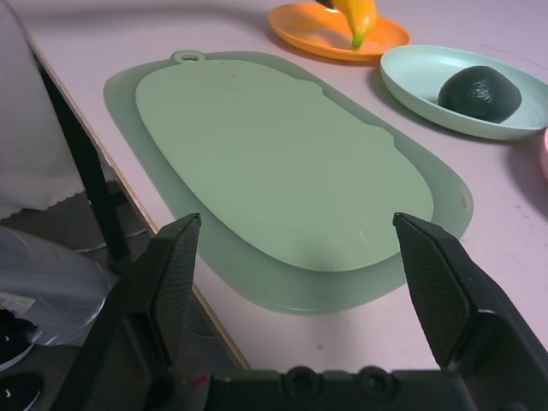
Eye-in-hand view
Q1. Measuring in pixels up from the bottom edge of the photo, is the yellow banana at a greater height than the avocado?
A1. Yes

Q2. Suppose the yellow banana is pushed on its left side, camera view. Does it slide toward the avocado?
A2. Yes

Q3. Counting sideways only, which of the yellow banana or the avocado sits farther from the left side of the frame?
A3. The avocado

